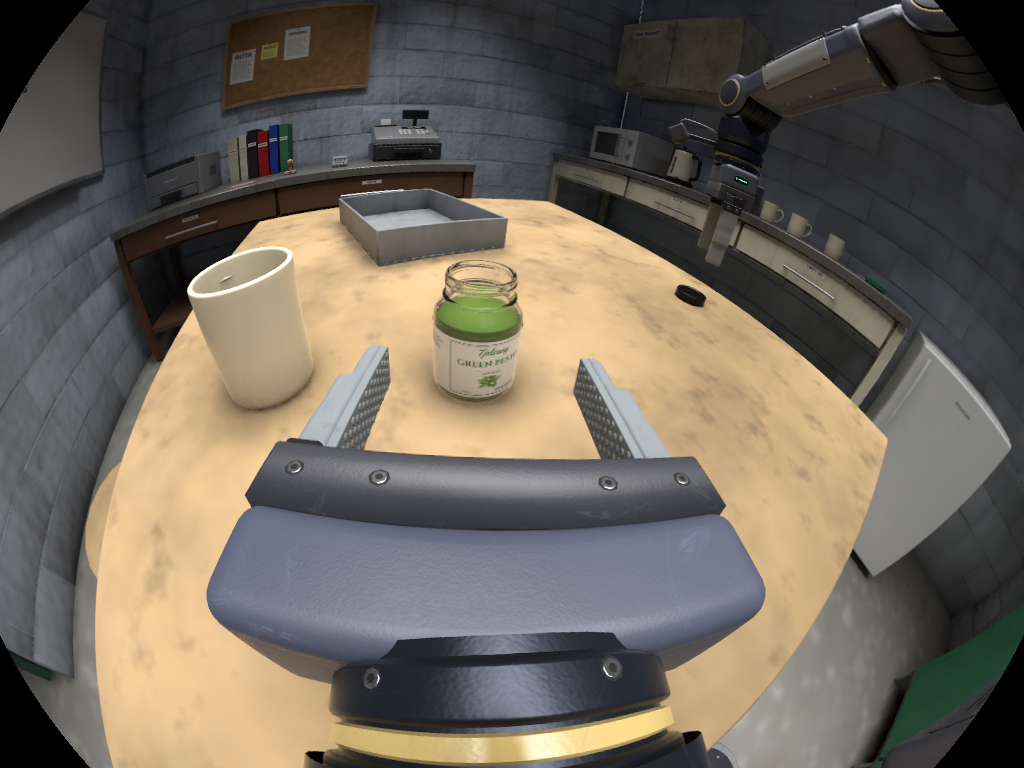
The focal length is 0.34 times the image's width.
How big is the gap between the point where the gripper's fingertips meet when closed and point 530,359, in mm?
129

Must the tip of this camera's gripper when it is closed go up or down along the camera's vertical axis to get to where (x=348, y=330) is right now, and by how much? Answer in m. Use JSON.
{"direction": "up", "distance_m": 0.043}

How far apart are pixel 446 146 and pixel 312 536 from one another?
241.2 centimetres

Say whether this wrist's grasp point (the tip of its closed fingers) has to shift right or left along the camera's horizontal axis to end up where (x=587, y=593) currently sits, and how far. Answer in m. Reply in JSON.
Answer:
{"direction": "right", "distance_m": 0.026}

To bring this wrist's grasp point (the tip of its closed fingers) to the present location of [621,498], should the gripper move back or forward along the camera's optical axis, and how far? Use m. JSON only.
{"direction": "back", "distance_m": 0.093}

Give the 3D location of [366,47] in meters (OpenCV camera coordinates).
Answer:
(-0.836, -1.933, 1.164)

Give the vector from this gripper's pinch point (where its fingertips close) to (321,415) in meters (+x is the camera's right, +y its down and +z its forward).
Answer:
(-0.049, 0.017, -0.062)

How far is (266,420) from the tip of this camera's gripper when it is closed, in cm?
16.6

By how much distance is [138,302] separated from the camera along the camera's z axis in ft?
3.144

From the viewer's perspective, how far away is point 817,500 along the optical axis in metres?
0.195

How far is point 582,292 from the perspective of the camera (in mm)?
412

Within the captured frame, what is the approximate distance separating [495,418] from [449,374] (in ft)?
0.140

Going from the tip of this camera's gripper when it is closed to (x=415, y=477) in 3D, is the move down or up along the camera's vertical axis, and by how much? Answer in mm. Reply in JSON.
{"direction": "down", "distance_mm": 27}

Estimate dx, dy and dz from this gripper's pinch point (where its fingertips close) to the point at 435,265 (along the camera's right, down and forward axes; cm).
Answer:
(-8.7, -14.8, 26.1)

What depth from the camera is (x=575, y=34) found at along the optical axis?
1510 millimetres

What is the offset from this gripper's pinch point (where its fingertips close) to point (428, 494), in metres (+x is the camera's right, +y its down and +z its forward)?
(-0.004, 0.029, -0.098)

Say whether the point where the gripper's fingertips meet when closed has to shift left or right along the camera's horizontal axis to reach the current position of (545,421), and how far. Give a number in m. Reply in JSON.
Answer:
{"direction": "right", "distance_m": 0.036}

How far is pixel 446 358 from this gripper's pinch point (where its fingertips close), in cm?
6.2

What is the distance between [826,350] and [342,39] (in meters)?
3.200

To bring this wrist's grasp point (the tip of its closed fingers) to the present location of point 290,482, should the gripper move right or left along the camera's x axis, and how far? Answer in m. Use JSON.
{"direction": "left", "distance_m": 0.034}
